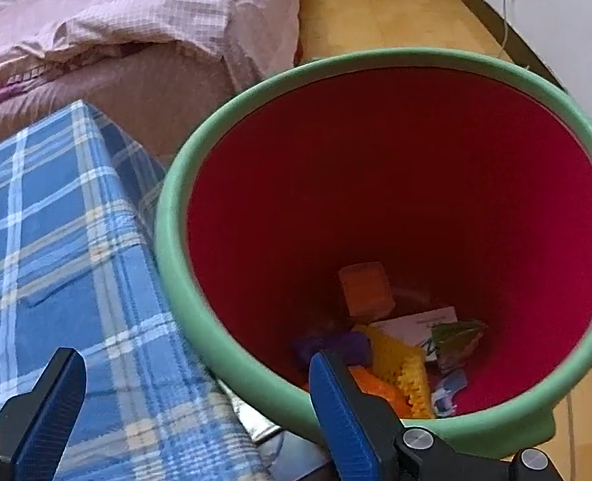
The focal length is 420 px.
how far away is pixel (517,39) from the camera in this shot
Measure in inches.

49.7 inches.

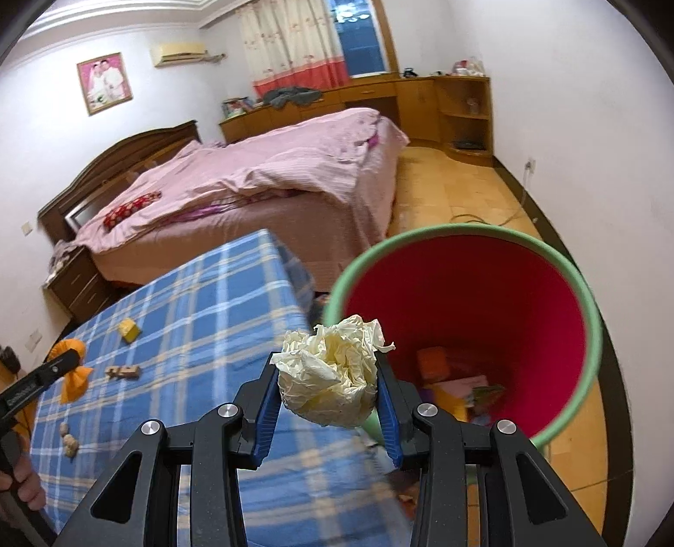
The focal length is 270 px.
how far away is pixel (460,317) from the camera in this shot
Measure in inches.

13.5 inches.

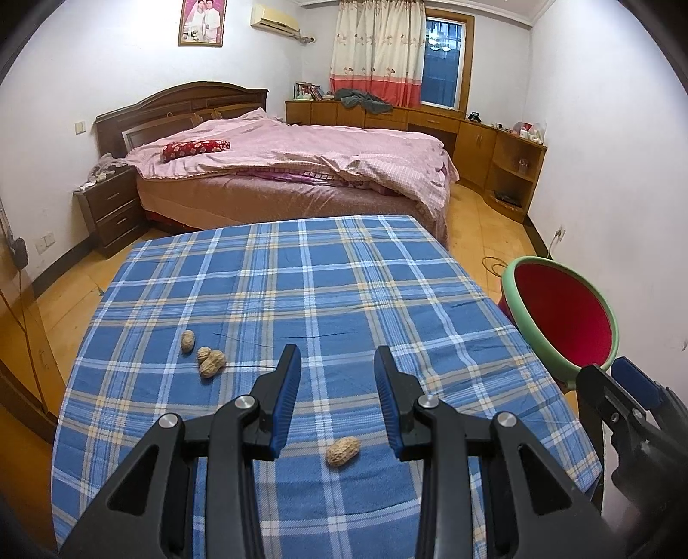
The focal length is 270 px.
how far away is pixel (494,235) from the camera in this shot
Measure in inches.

70.6 inches.

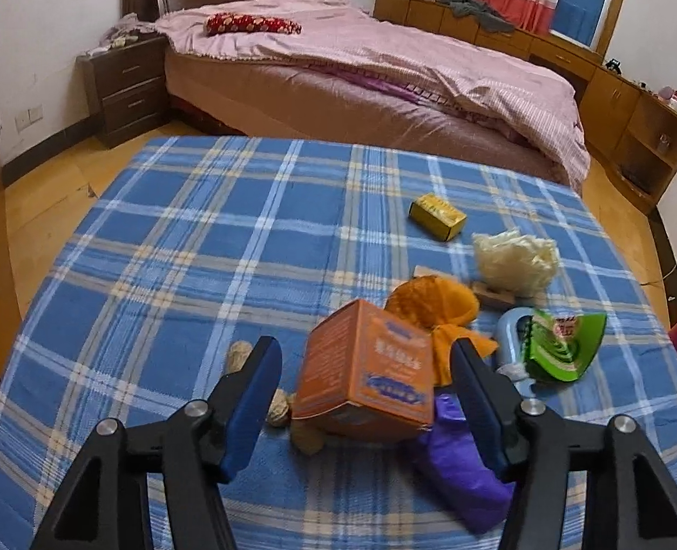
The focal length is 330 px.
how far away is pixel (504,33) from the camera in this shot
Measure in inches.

82.6 inches.

